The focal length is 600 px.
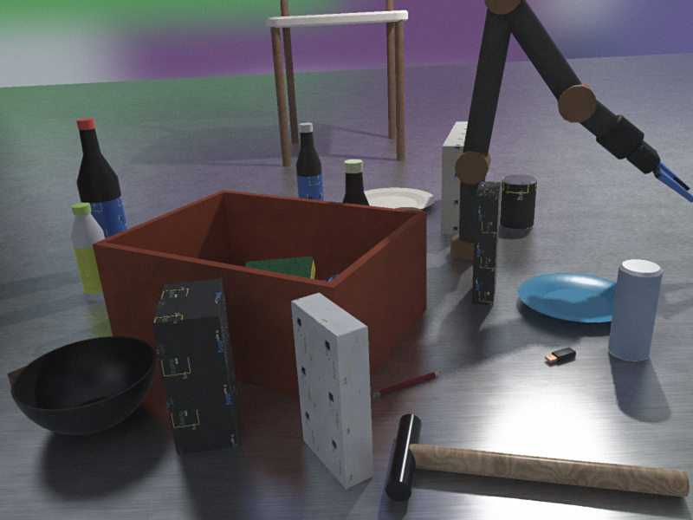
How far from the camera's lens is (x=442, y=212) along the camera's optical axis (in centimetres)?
131.7

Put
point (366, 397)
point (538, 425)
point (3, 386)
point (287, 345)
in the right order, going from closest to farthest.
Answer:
1. point (366, 397)
2. point (538, 425)
3. point (287, 345)
4. point (3, 386)

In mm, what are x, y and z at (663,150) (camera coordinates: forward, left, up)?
(1965, -1031, 356)

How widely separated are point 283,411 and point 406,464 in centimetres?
19.9

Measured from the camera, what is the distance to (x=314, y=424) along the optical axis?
0.67 m

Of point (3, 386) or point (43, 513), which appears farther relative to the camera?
point (3, 386)

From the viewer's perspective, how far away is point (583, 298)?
1006 mm

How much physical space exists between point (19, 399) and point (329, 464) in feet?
1.26

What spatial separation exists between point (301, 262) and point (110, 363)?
0.979 ft

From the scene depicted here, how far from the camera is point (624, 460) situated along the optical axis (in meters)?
0.66

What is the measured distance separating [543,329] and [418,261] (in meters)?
0.22

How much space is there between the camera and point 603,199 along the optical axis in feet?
4.96

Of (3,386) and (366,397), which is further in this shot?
(3,386)

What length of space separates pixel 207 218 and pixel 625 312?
690 mm

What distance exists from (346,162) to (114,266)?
15.78 inches

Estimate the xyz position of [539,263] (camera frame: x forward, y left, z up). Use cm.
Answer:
(116.3, -37.0, -0.6)

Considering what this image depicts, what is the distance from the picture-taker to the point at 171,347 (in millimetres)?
645

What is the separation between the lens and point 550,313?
0.94 metres

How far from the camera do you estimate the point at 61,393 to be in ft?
2.60

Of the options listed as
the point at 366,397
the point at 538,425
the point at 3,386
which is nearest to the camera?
the point at 366,397

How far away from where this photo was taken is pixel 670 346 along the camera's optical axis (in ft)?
2.83

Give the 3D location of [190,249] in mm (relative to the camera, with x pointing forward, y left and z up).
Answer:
(1045, 270, 19)
